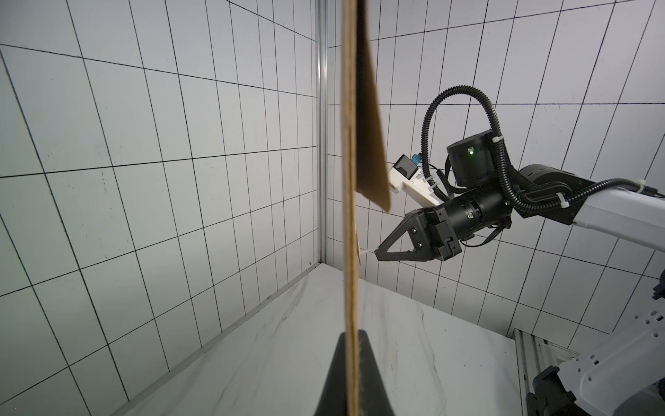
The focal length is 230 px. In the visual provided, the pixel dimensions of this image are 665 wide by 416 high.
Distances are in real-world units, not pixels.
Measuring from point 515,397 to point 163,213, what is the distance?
863 millimetres

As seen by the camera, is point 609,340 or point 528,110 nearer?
point 609,340

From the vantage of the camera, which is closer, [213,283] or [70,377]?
[70,377]

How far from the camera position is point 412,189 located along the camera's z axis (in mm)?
340

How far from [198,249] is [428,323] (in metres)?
0.672

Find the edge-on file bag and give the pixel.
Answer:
(348,161)

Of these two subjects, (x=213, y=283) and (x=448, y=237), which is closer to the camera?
(x=448, y=237)

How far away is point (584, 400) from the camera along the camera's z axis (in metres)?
0.362

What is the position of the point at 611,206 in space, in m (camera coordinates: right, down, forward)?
(0.327, -0.003, 0.284)

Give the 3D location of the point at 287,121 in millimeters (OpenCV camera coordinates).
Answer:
(-177, -260, 734)

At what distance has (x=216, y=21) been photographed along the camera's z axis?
0.508 metres

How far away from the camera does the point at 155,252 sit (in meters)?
0.492

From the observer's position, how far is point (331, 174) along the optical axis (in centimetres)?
90.9

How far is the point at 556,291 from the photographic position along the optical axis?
62.4cm

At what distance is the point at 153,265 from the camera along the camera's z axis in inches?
19.48

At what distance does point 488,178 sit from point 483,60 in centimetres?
42.2

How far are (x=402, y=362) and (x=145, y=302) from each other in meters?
0.607

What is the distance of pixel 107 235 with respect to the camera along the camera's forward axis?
0.425 meters
